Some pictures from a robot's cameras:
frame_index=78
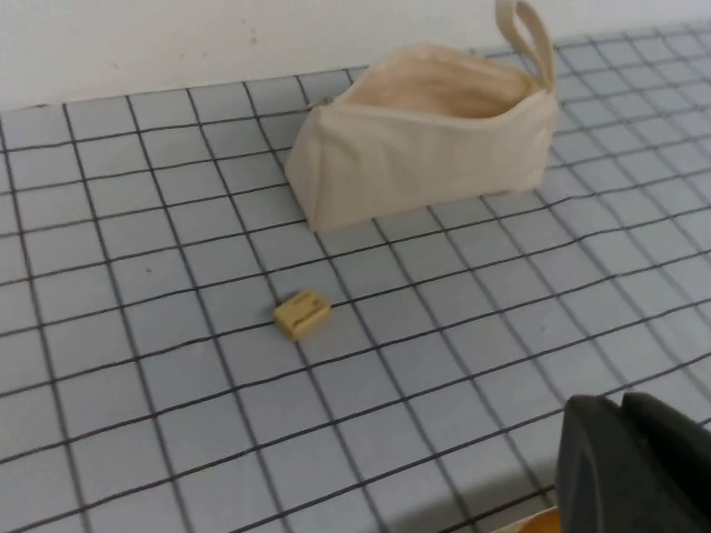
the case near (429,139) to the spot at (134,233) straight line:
8.5 inches.
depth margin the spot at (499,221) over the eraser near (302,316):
3.9 inches.
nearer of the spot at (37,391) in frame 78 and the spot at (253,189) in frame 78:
The spot at (37,391) in frame 78.
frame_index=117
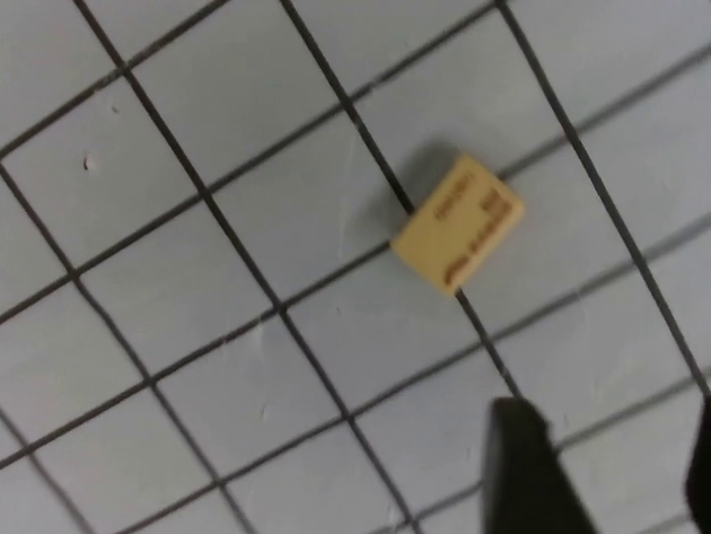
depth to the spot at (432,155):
8.1 inches.
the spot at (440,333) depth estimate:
8.6 inches.
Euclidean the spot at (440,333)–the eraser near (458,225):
1.4 inches.
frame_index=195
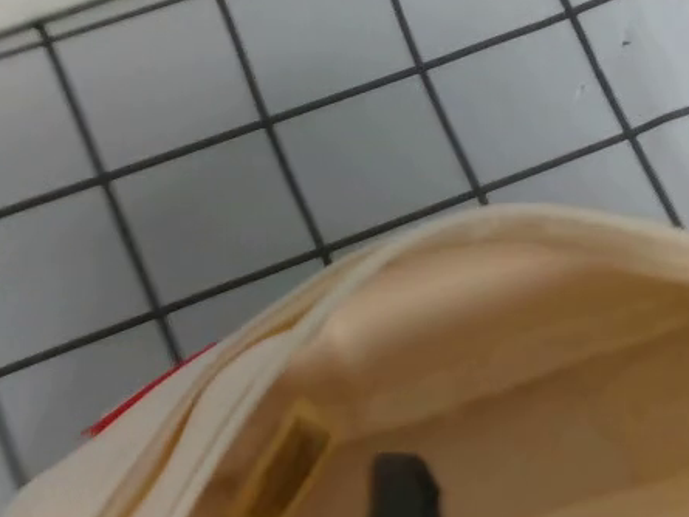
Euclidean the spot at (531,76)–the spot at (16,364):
8.0 inches.
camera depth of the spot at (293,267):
12.1 inches.
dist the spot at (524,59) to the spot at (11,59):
7.0 inches.
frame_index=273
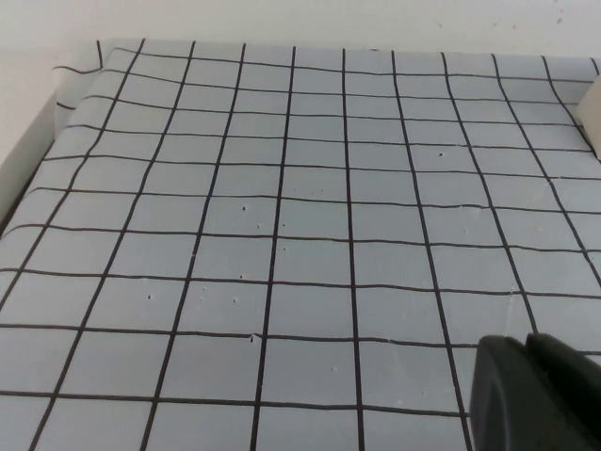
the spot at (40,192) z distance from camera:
15.7 inches.
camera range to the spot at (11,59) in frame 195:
12.3 inches.
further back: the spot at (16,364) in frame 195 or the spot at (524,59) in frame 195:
The spot at (524,59) in frame 195.
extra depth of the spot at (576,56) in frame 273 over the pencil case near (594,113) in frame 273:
4.8 inches.
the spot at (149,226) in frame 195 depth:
12.0 inches.
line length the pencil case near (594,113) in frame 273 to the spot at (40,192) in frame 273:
16.9 inches.
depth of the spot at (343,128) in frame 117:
8.1 inches.
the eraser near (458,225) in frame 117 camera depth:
8.0 inches.
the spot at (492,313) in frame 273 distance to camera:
13.1 inches.
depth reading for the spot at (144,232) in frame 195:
11.9 inches.
